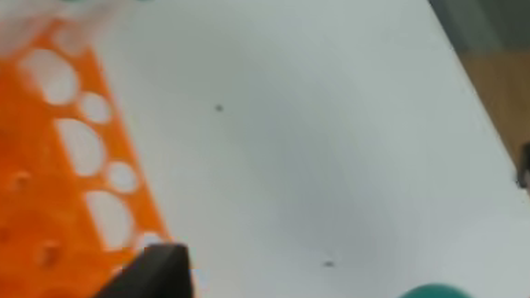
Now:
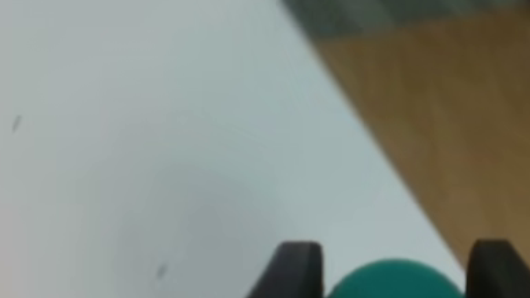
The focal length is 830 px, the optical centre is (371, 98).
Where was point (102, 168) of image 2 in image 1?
[286, 165]
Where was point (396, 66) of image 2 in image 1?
[501, 92]
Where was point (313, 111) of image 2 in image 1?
[463, 135]
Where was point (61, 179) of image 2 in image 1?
[254, 171]
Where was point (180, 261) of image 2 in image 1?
[345, 264]
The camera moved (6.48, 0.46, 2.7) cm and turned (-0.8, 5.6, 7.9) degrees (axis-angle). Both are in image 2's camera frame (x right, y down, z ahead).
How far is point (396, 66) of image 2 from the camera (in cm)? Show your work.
Same point in image 1: (501, 92)
Lens distortion: small
With the camera's turn undone = (501, 92) rotated by (0.8, -5.6, -7.9) degrees = (416, 68)
Disparity in x = 416 - 396 = 20 px
Pixels from centre = 416 - 371 = 45 px
Depth = (focal length × move right - pixels from centre × move ahead) / disparity = (830 × 6.48 - 45 × 2.7) / 20 = (5378.4 - 121.5) / 20 = 5256.9 / 20 = 262.8 cm
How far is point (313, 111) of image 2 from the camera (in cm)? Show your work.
Same point in image 1: (463, 135)
Lens distortion: small
With the camera's turn undone = (463, 135) rotated by (0.8, -5.6, -7.9) degrees = (385, 116)
Disparity in x = 385 - 313 = 72 px
Pixels from centre = 385 - 371 = 14 px
Depth = (focal length × move right - pixels from centre × move ahead) / disparity = (830 × 6.48 - 14 × 2.7) / 72 = (5378.4 - 37.8) / 72 = 5340.6 / 72 = 74.2 cm
